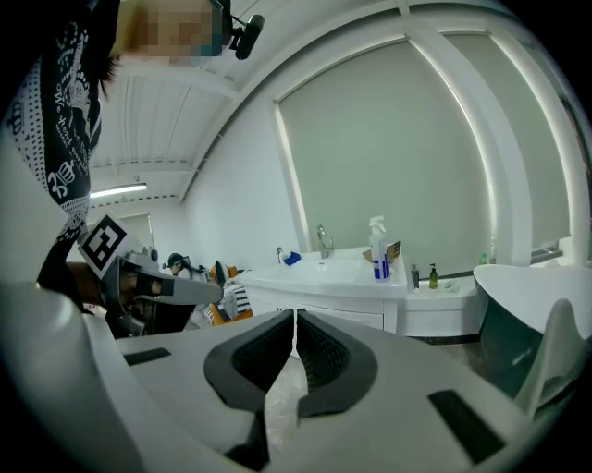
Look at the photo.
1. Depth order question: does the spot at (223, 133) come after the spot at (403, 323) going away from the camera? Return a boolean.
True
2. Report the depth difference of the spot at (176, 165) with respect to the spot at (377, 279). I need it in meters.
1.58m
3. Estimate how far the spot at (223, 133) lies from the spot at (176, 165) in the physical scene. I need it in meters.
1.35m
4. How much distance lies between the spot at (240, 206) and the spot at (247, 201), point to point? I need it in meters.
0.15m
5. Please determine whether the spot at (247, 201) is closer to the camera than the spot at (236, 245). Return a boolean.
True
